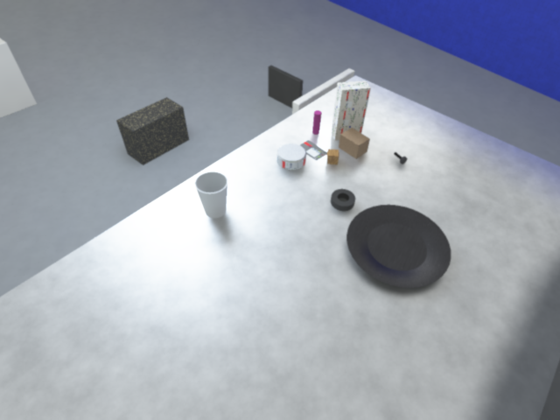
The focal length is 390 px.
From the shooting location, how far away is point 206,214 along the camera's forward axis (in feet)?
3.284

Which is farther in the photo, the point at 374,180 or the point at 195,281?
the point at 374,180

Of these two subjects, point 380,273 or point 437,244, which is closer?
point 380,273

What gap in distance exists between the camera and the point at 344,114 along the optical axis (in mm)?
1155

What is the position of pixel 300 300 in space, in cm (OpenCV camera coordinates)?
(4.5, 19.3, 83.9)

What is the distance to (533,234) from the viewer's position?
0.973m

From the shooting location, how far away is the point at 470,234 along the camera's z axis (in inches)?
38.21

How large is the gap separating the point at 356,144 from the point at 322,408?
71.0 centimetres

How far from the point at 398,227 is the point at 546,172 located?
56.2cm

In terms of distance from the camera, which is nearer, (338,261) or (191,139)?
(338,261)

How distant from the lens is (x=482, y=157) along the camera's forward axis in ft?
3.878

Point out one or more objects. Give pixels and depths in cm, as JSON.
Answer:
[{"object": "can", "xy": [291, 157], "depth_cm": 110.8}, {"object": "cup", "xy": [213, 200], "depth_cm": 93.8}, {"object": "box", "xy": [350, 107], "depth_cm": 114.1}]

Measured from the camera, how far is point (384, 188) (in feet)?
3.540

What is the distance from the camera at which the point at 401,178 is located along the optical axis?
1.110m

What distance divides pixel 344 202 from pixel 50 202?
1.864 meters

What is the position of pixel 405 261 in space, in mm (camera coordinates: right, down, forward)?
(296, 121, 906)

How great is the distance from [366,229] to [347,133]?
1.119ft

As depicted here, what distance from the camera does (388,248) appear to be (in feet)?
3.058
